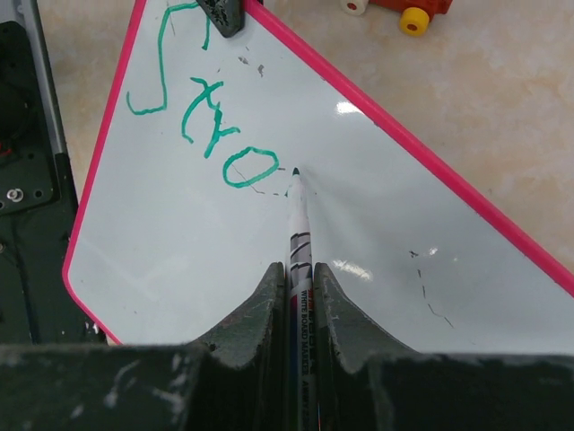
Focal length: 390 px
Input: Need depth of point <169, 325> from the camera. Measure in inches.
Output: 11.5 in
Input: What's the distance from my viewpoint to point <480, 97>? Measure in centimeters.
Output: 37.4 cm
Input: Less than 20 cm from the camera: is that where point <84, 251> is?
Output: no
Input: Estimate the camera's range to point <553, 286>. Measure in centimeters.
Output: 15.2 cm
